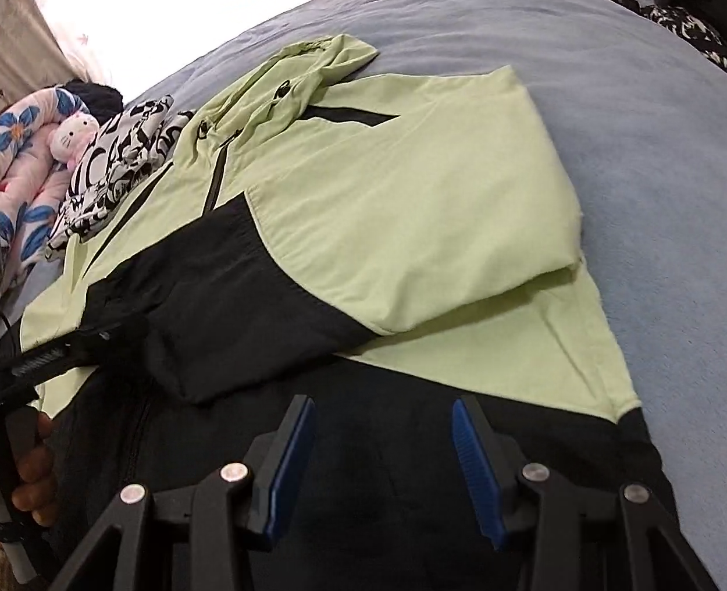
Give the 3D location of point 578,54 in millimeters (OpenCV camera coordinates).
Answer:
(232, -272, 273)

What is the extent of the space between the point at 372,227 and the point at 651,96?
11.68 inches

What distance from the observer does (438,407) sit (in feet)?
0.468

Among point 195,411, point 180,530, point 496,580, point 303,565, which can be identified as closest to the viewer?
point 180,530

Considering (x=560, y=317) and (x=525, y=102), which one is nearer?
(x=560, y=317)

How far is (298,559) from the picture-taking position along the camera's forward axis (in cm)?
11.7

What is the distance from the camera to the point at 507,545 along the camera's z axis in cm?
5.8

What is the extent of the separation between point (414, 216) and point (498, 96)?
154 mm

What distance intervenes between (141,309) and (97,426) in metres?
0.103

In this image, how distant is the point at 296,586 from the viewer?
10.9 cm

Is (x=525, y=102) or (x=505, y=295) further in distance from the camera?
(x=525, y=102)

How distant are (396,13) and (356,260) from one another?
1.852 ft

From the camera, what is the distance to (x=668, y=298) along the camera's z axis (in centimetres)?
13.1

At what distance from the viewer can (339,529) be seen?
122mm

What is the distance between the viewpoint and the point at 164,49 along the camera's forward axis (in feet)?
3.042

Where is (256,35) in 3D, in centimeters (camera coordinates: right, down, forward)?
(-30.7, -72.1, 75.9)

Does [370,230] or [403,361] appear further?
[370,230]

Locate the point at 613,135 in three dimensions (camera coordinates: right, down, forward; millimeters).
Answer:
(189, -126, 203)

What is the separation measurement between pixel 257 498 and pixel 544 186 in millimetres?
202

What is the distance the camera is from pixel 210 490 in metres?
0.067

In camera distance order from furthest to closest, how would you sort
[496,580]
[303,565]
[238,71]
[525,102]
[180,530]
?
[238,71], [525,102], [303,565], [496,580], [180,530]

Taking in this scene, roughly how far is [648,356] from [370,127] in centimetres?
27.9

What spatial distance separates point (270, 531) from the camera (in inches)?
2.40
